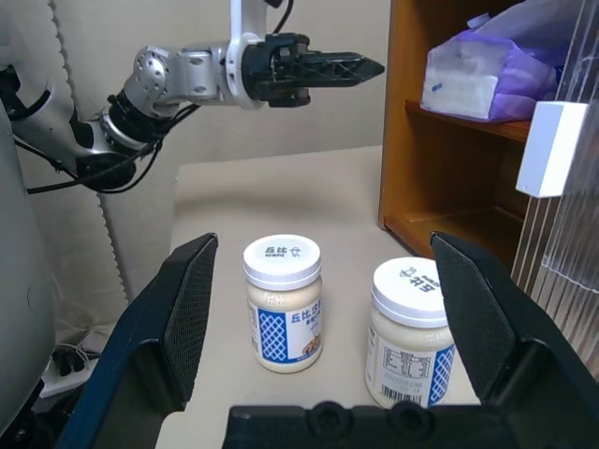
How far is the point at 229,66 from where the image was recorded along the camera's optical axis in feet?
1.06

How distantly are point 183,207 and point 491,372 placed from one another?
1.677ft

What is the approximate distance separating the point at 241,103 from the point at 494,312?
0.31 m

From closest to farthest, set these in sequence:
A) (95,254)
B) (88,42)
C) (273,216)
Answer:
(273,216)
(88,42)
(95,254)

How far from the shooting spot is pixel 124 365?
6.3 cm

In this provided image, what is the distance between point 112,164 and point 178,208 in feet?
0.46

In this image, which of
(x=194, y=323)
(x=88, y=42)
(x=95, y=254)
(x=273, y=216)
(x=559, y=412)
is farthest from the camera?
(x=95, y=254)

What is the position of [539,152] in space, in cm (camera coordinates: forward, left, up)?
(21.2, -14.3, 4.0)

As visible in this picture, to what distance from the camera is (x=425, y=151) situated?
41.4 cm

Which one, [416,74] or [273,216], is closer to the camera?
[416,74]

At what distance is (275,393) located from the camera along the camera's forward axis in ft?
0.82

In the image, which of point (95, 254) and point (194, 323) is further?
point (95, 254)

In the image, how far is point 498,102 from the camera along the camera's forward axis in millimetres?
258

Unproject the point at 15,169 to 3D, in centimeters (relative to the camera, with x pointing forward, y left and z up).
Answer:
(29.8, 22.9, 4.2)

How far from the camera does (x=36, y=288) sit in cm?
30.4

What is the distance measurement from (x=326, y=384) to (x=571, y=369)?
214mm

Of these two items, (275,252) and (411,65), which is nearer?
(275,252)

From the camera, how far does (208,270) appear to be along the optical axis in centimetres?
10.0

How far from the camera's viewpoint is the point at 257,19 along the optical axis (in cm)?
32.5

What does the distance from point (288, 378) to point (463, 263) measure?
0.675 feet

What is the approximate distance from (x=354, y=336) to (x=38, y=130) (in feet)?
1.17

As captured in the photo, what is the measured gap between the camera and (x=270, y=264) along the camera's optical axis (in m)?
0.24

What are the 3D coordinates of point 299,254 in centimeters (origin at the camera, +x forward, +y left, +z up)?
(25.2, -0.4, -2.3)
